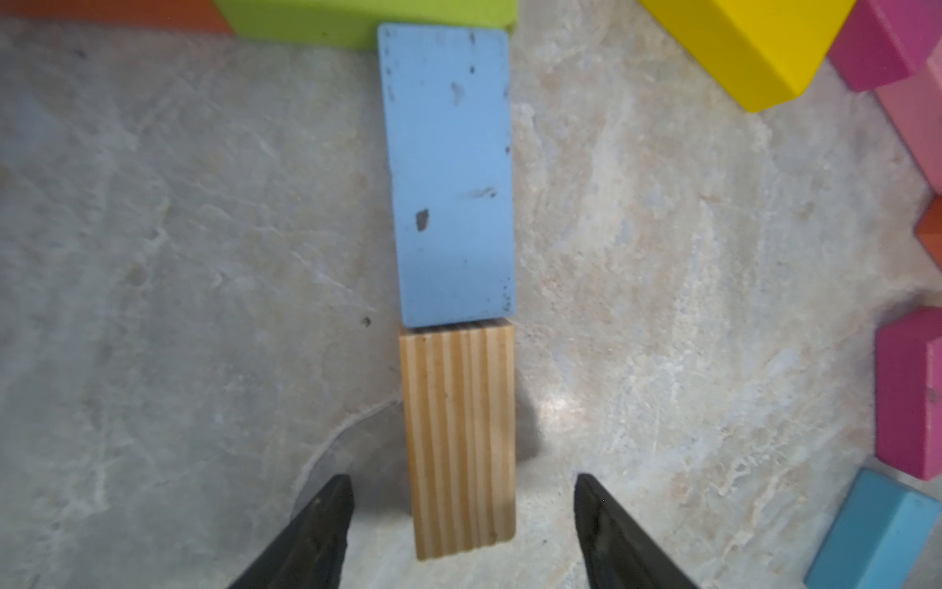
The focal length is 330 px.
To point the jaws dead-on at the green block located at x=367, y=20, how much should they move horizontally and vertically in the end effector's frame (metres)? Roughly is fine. The gripper should go 0.02 metres to the left and 0.11 metres up.
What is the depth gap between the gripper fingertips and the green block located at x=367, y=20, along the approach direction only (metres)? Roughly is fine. Roughly 0.02 metres.
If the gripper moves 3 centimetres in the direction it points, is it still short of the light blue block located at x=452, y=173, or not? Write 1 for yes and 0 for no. 0
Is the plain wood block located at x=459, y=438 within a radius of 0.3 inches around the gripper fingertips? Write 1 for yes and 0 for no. 0
